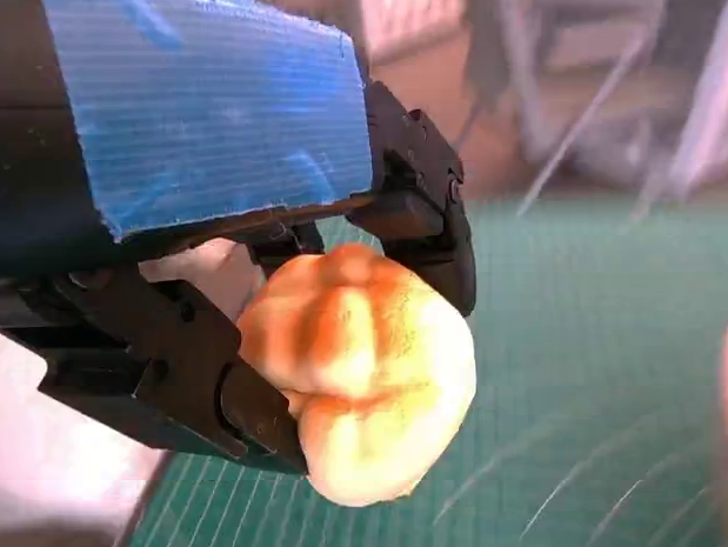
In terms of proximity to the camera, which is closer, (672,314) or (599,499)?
(599,499)

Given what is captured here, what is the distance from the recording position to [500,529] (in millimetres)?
186

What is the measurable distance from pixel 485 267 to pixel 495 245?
0.97 inches

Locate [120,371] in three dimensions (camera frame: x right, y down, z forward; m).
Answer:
(-0.039, 0.016, 0.073)

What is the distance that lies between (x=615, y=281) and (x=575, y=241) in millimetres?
43

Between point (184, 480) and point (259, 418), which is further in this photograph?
point (184, 480)

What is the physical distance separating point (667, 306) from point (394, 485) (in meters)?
0.230

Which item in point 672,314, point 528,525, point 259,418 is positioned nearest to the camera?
point 259,418

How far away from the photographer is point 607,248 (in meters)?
0.303

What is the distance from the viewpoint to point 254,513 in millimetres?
205

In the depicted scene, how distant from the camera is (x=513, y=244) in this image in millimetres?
319

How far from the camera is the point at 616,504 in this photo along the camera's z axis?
0.614 ft

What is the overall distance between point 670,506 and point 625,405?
0.047 metres

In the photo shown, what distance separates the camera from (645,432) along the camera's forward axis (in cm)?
20.8

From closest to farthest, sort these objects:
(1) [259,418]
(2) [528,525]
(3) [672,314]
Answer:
(1) [259,418]
(2) [528,525]
(3) [672,314]

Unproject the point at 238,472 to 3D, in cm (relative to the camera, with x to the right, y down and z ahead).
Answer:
(-6.1, 9.6, 22.1)

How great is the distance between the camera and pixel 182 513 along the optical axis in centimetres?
20.9

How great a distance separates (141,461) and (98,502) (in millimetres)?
24

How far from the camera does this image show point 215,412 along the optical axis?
0.273 feet

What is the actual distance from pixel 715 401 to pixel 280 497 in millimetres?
207

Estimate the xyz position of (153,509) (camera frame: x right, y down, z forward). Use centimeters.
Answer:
(-9.8, 11.0, 21.2)

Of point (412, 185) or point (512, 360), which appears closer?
point (412, 185)

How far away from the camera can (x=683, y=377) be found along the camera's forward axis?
0.226 m
